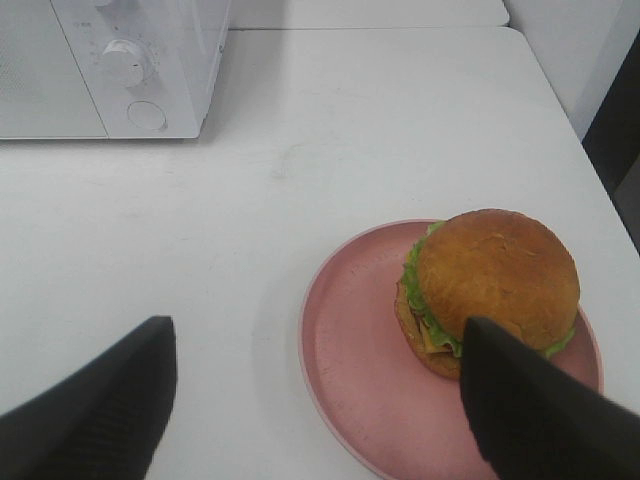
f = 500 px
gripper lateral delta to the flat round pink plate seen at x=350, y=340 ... 1 inch to the right
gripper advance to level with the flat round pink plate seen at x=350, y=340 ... 9 inches
